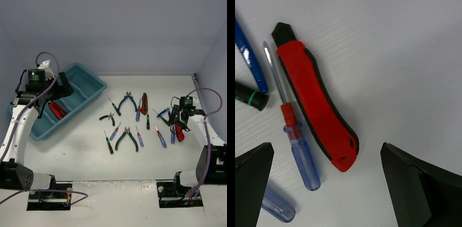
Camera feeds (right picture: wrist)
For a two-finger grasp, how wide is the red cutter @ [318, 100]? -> Probably around 1.2 in.
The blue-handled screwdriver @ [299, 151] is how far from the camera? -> Its depth is about 8.2 in.
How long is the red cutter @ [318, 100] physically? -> I'd guess 6.1 in.
